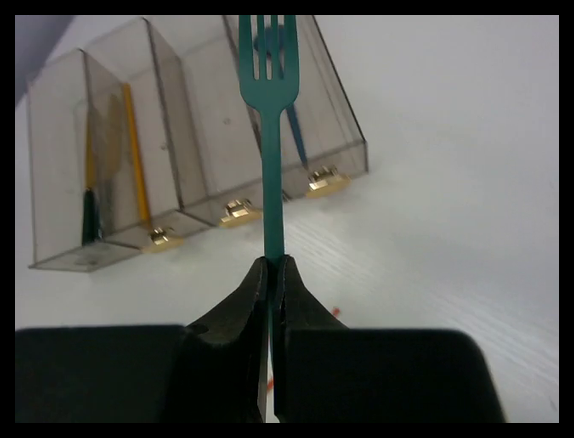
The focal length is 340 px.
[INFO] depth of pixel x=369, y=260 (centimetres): 28.9
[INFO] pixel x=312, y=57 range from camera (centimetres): 34.9
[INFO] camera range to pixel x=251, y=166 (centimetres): 33.9
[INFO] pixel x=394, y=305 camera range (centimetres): 27.5
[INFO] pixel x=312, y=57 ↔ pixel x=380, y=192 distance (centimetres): 16.4
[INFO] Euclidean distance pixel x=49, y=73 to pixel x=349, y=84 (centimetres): 33.0
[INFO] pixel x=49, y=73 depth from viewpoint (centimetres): 36.9
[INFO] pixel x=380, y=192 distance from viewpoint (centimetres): 30.1
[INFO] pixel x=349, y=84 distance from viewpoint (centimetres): 33.4
